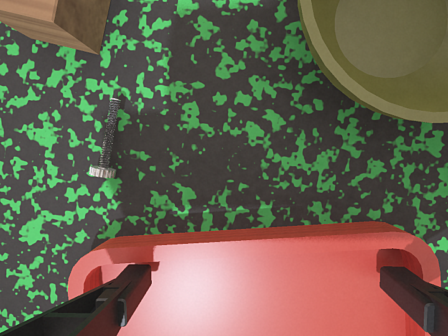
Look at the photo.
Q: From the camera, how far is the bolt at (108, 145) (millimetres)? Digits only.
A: 107
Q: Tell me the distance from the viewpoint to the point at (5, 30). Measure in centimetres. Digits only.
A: 11.2
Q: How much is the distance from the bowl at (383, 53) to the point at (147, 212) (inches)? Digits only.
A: 4.4
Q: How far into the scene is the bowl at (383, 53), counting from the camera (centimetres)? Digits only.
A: 10.3
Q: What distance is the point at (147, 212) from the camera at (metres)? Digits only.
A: 0.114
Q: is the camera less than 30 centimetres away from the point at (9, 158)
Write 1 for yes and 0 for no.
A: 1
